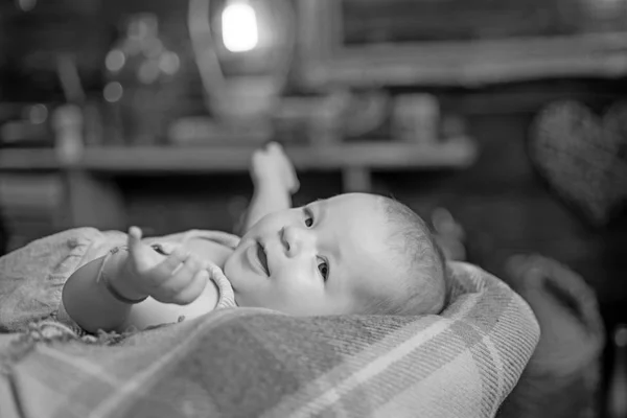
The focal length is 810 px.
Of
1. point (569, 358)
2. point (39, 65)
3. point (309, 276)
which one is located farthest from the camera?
point (39, 65)

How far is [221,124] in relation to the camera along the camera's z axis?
2557 millimetres

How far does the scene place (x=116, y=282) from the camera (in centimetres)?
80

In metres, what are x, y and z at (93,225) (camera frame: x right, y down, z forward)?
(-0.70, 0.05, 2.58)

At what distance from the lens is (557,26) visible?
2.44 m

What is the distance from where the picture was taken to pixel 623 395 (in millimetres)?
2332

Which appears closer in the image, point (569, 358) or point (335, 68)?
point (569, 358)

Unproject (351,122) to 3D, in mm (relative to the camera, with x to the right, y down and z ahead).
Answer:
(117, -265, 2488)

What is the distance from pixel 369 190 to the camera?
235cm

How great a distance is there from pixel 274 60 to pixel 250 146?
1.18ft

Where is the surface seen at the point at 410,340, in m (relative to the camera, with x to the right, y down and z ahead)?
(0.09, 0.13, 0.79)

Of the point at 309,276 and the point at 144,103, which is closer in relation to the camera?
the point at 309,276

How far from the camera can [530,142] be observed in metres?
2.46

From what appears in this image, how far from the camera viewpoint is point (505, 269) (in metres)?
2.40

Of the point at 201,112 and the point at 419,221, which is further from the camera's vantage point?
the point at 201,112

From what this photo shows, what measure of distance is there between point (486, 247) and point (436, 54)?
613 millimetres

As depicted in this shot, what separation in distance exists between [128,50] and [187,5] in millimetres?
267

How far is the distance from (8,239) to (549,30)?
1.81 m

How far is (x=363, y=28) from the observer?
2570 millimetres

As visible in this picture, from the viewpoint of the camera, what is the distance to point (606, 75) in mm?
2391

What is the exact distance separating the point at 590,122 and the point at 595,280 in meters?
0.48

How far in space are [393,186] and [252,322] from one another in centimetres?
184

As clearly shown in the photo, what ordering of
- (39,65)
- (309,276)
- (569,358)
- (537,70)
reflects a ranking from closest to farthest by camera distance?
(309,276)
(569,358)
(537,70)
(39,65)
